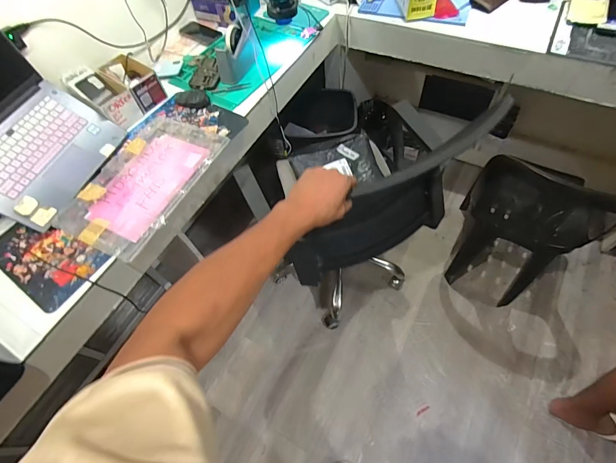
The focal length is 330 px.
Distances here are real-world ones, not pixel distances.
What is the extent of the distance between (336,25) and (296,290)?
1.077m

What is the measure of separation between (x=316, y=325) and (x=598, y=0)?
5.060ft

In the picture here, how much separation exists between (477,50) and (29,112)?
4.507 feet

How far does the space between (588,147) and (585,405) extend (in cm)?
99.6

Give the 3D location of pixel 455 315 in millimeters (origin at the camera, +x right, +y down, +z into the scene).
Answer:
(612, 347, 1369)

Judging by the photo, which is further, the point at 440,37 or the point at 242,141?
the point at 440,37

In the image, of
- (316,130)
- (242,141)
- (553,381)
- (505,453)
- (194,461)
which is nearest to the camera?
(194,461)

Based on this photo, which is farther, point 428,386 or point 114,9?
point 428,386

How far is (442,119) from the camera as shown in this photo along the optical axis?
1873mm

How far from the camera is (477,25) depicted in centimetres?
113.9

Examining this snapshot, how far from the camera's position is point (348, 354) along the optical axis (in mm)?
1302

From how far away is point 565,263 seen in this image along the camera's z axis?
57.48 inches

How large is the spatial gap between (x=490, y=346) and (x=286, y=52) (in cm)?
133.6

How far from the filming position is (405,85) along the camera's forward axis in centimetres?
183.0

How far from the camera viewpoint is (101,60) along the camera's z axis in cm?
102.0

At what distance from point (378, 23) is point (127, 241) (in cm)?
114.2

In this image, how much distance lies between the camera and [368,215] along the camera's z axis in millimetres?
885

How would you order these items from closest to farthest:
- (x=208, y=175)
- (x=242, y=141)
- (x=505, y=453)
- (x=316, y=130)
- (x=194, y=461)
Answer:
(x=194, y=461) → (x=208, y=175) → (x=242, y=141) → (x=505, y=453) → (x=316, y=130)

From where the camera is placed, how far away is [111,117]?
3.061 feet

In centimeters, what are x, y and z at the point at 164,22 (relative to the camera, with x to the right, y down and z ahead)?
(-50.7, -73.6, 116.5)

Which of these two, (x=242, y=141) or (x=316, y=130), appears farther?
(x=316, y=130)

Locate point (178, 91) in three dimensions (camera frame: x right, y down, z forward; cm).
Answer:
(-41.4, -44.8, 105.9)

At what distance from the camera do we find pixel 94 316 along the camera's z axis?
29.97 inches
